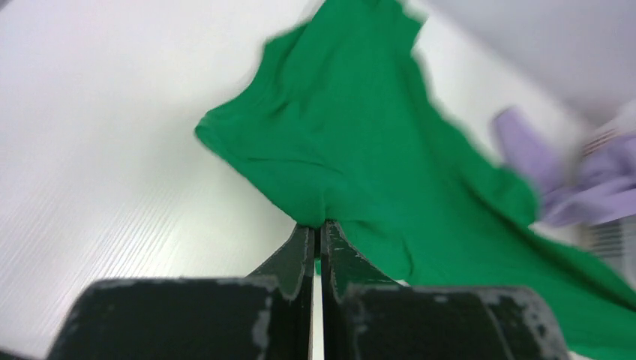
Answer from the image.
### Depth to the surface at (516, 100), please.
Around 0.676 metres.

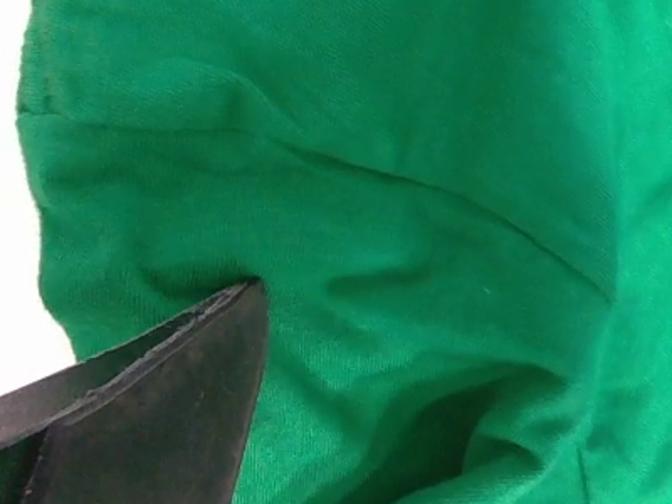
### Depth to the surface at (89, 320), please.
Around 0.150 metres.

